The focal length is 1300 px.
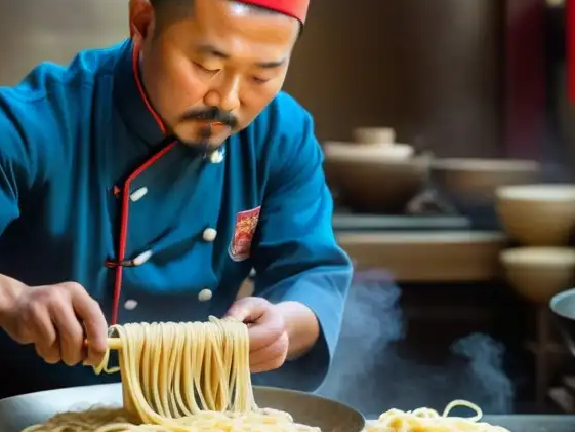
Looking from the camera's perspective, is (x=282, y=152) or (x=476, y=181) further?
(x=476, y=181)

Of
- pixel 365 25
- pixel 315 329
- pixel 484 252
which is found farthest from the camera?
pixel 365 25

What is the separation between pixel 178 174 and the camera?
2.43 meters

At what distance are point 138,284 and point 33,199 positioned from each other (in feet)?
0.84

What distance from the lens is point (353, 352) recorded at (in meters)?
4.56

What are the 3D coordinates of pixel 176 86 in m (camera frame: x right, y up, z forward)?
(-0.18, 0.21, 2.13)

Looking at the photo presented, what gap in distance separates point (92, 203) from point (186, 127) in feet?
1.15

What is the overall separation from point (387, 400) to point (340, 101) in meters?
1.36

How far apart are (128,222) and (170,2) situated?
0.47m

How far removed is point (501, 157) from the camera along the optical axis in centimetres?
536

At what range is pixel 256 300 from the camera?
220 centimetres

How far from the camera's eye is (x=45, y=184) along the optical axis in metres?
2.40

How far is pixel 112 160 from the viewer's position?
7.93ft

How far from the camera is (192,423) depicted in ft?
6.81

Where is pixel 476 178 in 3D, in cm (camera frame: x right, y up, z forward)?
(65, 13, 455)

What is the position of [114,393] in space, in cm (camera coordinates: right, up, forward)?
(-30, -31, 229)

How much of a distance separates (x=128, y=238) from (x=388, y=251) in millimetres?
1955

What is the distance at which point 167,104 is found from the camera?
7.09ft

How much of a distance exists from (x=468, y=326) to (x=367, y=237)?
49 centimetres

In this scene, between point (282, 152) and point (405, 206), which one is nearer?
point (282, 152)

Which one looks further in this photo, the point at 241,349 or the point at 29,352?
the point at 29,352

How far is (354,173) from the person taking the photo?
4533 millimetres

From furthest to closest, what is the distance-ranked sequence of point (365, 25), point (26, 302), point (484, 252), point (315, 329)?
point (365, 25)
point (484, 252)
point (315, 329)
point (26, 302)
